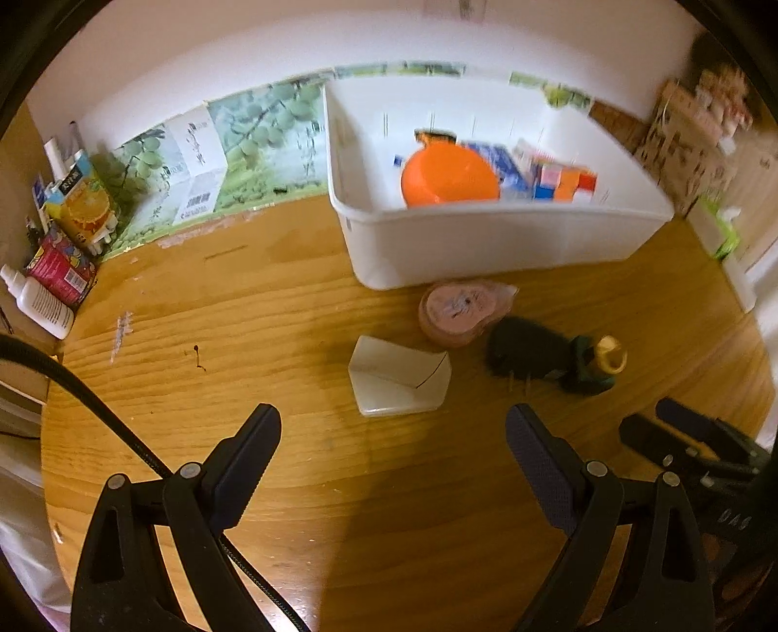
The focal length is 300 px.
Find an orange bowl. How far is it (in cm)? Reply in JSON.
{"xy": [450, 177], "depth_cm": 18.3}
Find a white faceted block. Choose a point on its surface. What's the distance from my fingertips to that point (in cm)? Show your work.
Where the fingertips would meet: pixel (389, 402), depth ~ 13.1 cm
White faceted block: pixel (396, 382), depth ~ 16.6 cm
Ahead = object depth - fingertip depth = 16.6 - 13.1 = 3.5 cm
Right of the fingertips ~ 0.4 cm
Down from the fingertips ~ -0.2 cm
Distance = sqrt(ahead**2 + right**2 + down**2) = sqrt(3.5**2 + 0.4**2 + (-0.2)**2) = 3.5 cm
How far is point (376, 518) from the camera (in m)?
0.152
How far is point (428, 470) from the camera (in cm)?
16.5
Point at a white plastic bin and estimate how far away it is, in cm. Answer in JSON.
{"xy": [487, 243], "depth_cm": 18.0}
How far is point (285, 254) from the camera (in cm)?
23.5
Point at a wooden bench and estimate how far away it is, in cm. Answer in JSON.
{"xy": [243, 315], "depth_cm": 21.0}
